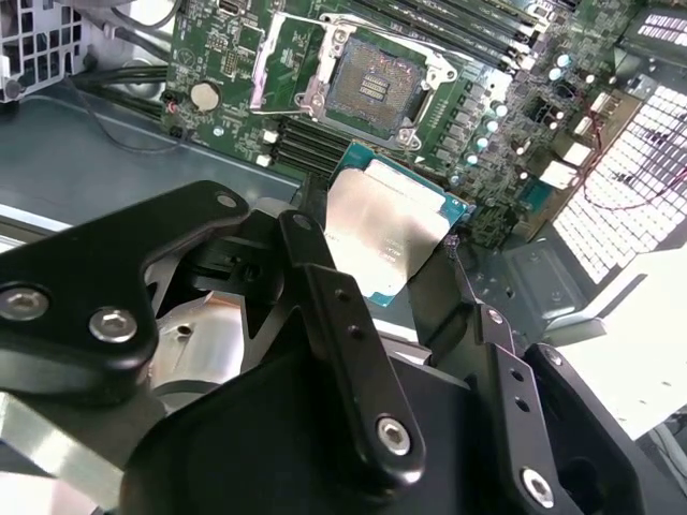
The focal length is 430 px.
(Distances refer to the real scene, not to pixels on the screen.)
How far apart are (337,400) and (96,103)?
0.350 meters

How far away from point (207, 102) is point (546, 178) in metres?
0.257

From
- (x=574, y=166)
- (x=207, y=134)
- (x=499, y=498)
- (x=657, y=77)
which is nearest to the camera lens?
(x=499, y=498)

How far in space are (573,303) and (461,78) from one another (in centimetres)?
17.1

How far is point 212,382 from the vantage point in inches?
15.26

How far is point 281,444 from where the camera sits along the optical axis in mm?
62

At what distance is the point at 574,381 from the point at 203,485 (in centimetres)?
9.2

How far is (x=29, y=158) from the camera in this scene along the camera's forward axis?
0.243 metres

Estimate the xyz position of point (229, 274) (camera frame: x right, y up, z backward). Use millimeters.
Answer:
(-29, -5, -108)

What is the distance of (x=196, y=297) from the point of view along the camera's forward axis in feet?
0.355

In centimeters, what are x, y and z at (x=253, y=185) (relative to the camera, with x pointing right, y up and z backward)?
(-6.7, 5.3, -32.5)

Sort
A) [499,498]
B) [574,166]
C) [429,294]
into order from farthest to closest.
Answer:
[574,166] > [429,294] > [499,498]

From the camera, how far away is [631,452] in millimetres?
89

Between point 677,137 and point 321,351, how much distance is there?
275mm

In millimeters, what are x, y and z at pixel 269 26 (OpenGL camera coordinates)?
(-49, 155, -286)

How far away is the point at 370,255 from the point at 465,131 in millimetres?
213

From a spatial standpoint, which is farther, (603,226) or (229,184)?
(229,184)

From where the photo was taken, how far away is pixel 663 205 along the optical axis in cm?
23.9

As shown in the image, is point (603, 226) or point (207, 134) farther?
point (207, 134)

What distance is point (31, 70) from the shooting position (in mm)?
258

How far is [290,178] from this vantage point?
1.148 ft

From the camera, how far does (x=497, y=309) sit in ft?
0.989
